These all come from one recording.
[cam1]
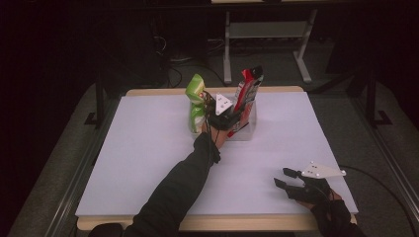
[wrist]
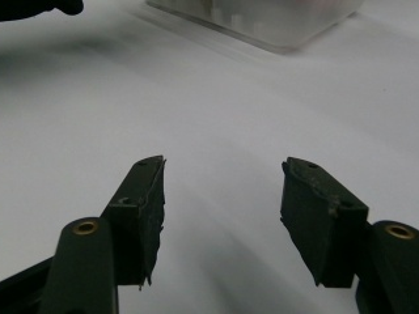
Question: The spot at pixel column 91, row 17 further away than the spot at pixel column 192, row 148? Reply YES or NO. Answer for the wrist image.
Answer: YES

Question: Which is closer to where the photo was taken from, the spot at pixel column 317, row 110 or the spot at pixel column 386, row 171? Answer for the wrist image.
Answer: spot at pixel column 386, row 171

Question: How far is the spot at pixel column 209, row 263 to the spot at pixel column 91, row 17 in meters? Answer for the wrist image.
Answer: 0.308

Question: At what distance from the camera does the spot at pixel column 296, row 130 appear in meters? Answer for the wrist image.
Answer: 0.179

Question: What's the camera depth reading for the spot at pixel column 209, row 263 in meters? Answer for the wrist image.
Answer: 0.126

